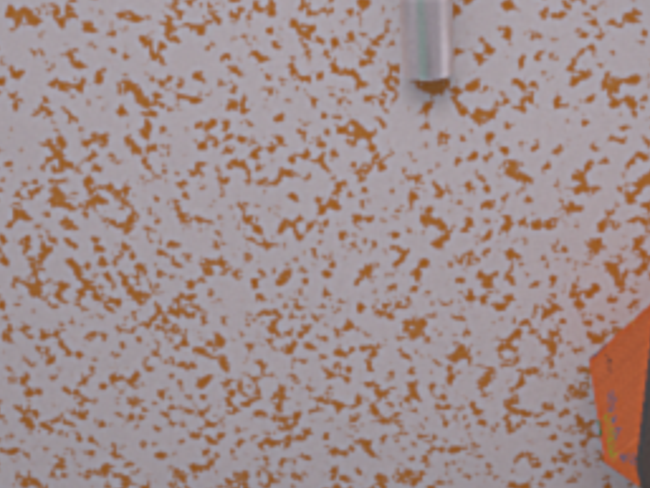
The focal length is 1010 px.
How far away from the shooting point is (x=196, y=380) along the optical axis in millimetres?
350

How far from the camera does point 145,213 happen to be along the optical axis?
32.1cm

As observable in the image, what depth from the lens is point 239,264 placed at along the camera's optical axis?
12.80 inches

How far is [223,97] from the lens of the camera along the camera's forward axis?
298 mm

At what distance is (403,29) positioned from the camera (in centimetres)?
26.8

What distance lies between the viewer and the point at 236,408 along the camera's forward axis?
0.354 metres

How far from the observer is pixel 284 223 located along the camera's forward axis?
316 millimetres

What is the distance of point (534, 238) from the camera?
306 mm

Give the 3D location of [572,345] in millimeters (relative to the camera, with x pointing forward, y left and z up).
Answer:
(323, -81, -33)

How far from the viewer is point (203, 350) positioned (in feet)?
1.127

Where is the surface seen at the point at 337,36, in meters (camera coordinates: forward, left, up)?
(0.284, -0.004, 0.059)
